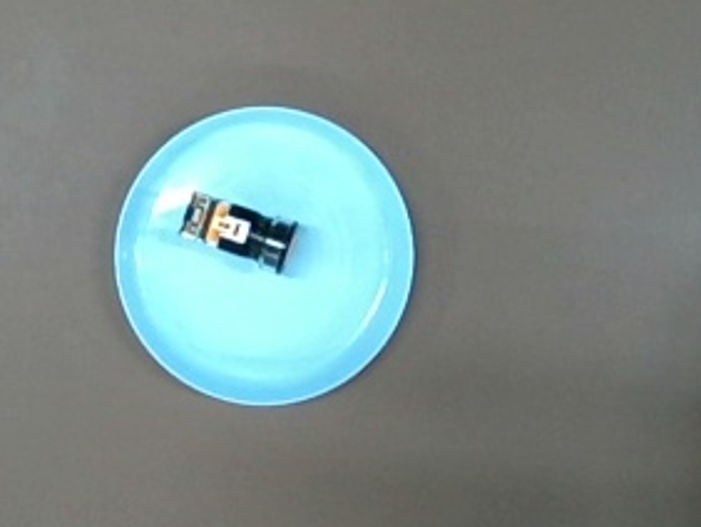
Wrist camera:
The orange switch at (x=242, y=229) lies at roughly 22.9 inches from the camera.
The true width of the blue plate at (x=331, y=339) is 7.4 inches.
Measured from the camera, the blue plate at (x=331, y=339) is 24.0 inches away.
Measured in 3D, the distance from the blue plate at (x=331, y=339) to the orange switch at (x=242, y=229) is 3.7 inches.
